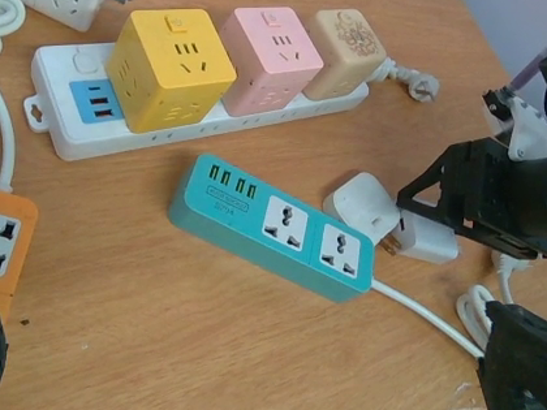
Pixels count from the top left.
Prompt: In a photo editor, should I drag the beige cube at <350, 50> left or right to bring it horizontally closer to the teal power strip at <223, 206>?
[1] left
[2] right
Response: [1] left

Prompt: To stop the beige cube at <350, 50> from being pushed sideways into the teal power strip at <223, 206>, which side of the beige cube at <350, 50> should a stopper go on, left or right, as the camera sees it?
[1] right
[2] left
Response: [2] left

